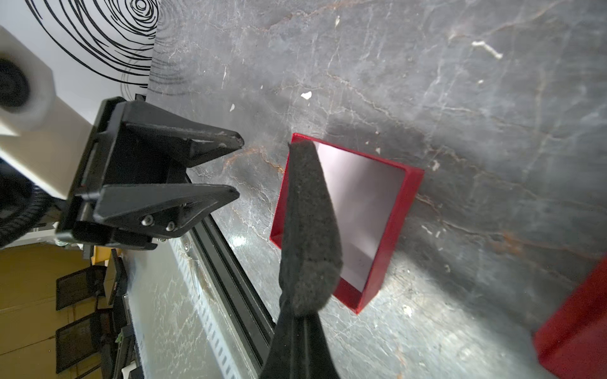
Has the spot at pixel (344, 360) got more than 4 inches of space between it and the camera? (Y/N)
Y.
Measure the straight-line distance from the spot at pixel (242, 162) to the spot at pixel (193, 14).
10.2 inches.
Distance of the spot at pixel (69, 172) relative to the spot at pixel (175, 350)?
14.3 inches.
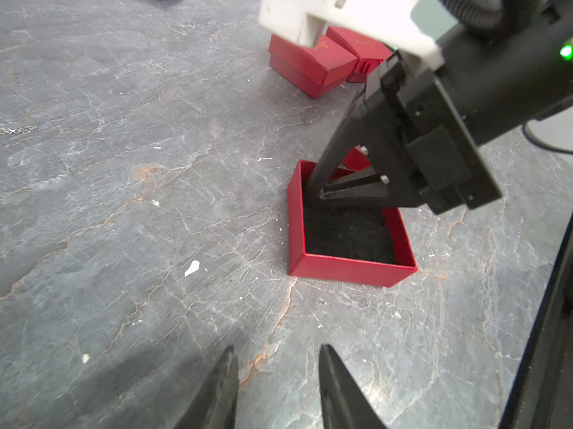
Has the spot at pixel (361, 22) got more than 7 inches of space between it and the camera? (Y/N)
N.
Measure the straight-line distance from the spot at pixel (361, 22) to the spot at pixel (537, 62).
2.8 inches.
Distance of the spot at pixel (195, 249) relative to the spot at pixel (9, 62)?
9.0 inches.
